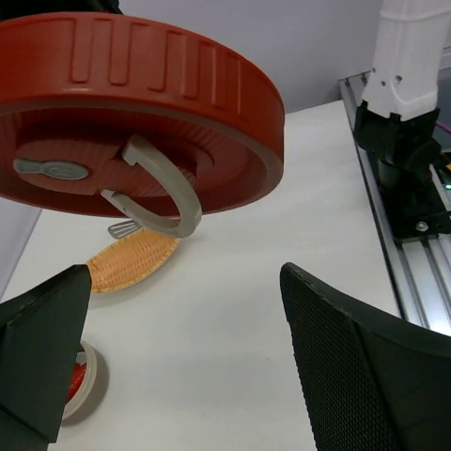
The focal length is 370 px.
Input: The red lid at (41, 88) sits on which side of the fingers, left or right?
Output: Confirmed: left.
